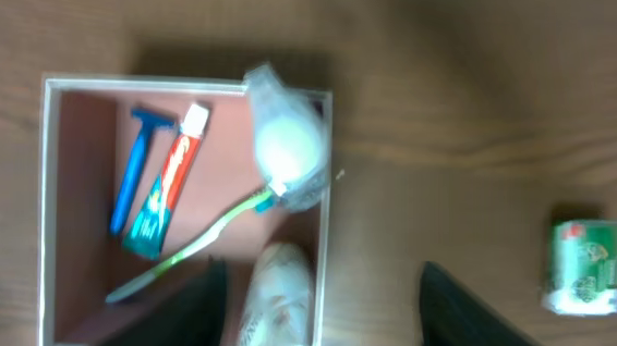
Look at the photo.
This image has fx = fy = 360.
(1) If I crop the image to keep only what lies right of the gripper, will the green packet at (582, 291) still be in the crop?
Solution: yes
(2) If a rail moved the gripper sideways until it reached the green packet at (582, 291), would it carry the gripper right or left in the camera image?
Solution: right
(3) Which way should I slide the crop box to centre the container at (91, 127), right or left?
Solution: left
